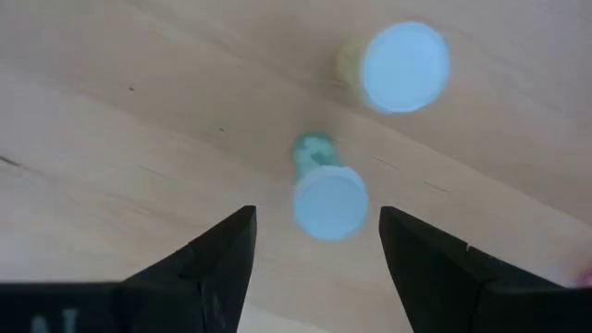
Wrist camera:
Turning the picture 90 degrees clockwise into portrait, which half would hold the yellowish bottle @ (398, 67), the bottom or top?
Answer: bottom
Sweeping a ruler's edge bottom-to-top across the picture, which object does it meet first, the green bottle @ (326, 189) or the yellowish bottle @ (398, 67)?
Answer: the green bottle
